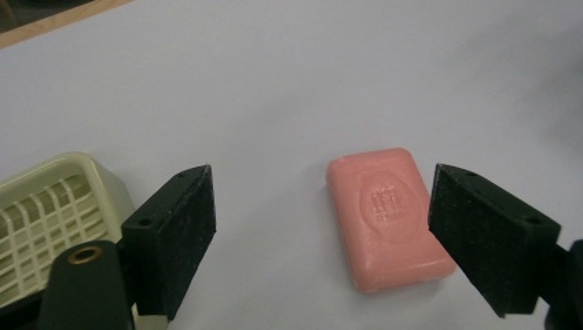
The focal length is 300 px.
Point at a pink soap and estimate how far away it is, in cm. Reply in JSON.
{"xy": [398, 255], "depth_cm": 15.0}
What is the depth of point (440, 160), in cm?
20.9
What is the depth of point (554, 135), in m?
0.22
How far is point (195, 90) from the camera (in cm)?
25.1
